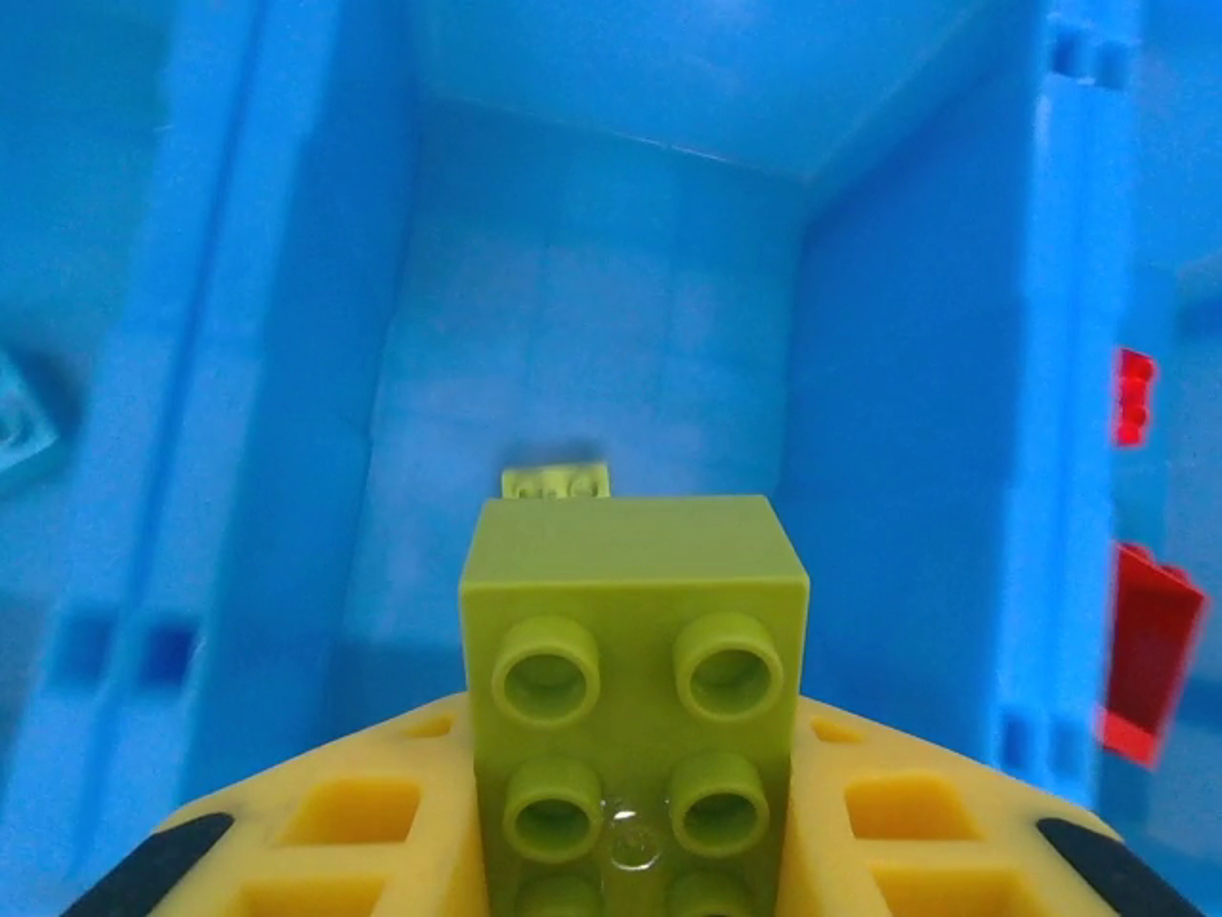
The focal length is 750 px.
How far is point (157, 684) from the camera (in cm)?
10.7
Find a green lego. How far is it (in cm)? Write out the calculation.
Location: (634, 629)
Opposite edges: (472, 706), (795, 706)
Apparent size = 795 − 472 = 323 px
Physical size ≈ 2.9 cm
Distance from the camera = focal length × physical size ÷ apparent size = 750 × 2.9 ÷ 323 = 6.7 cm
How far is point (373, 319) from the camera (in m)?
0.197
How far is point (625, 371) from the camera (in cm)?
23.7
